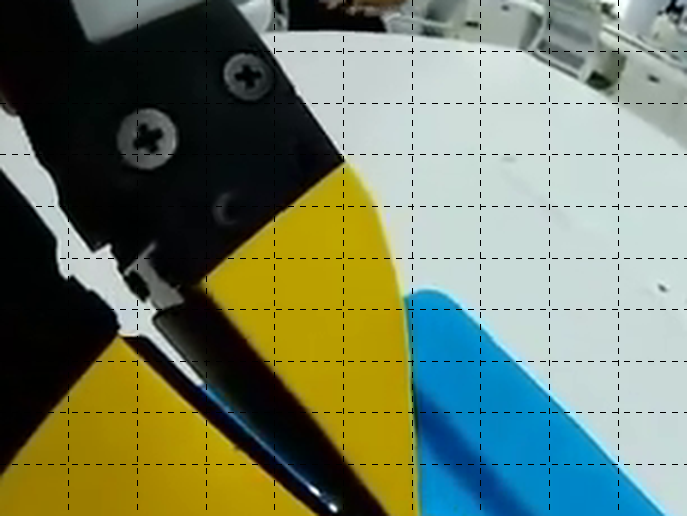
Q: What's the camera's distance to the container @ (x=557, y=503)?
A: 6.4 inches
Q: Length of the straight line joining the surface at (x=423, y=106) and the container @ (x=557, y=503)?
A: 18.1 inches
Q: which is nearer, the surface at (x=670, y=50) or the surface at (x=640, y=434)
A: the surface at (x=640, y=434)
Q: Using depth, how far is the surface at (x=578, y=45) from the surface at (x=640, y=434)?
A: 100.7 inches
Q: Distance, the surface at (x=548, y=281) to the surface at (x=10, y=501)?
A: 13.0 inches
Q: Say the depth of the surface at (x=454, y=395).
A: 7.9 inches
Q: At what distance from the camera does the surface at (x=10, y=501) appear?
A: 1.2 inches
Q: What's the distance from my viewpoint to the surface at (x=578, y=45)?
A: 85.1 inches
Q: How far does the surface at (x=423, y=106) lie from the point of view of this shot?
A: 20.8 inches
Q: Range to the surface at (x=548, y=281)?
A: 12.2 inches
